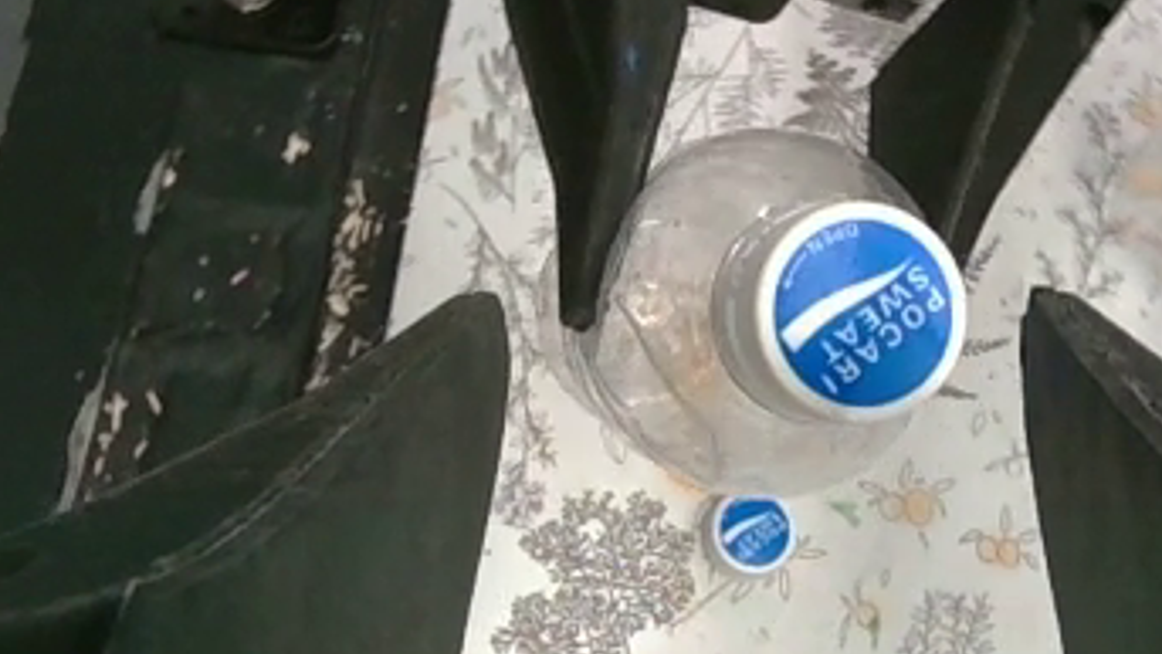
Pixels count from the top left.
Operator: I'd like to know the distance between the small bottle @ (780, 320) and the cap @ (855, 289).
Robot: about 1 centimeter
Operator: Do you know how wide the cap @ (855, 289) is?
Robot: about 3 centimeters
